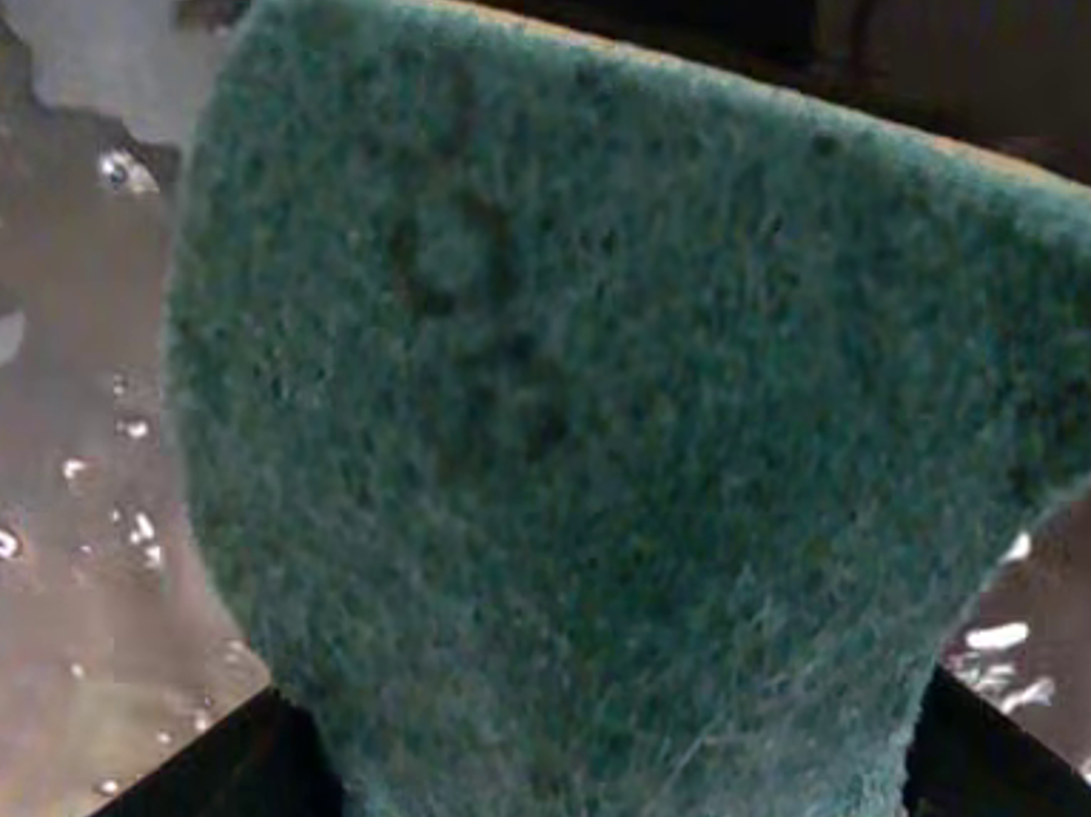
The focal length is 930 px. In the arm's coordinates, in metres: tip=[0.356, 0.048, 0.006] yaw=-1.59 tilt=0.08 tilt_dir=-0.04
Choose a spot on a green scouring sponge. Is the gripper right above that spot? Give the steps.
Green scouring sponge: at (662, 351)
Where the gripper would land: (612, 624)
Gap right in the picture ≈ 0.003 m
Gap up in the picture ≈ 0.045 m
Picture right, in the arm's axes = (cos(yaw), sin(yaw)) = (cos(-1.59), sin(-1.59)) = (-0.019, -1.000)
Picture up, in the arm's axes = (-sin(yaw), cos(yaw)) = (1.000, -0.019)
Move = gap right × picture right + gap up × picture up = 0.003 × (-0.019, -1.000) + 0.045 × (1.000, -0.019) = (0.045, -0.004) m
Goal = tip + move = (0.356, 0.048) + (0.045, -0.004) = (0.401, 0.044) m
Length of the move = √(0.045² + (-0.004)²) = 0.045 m
Lined up (within 0.02 m)? 0.045 ≥ 0.02, so no
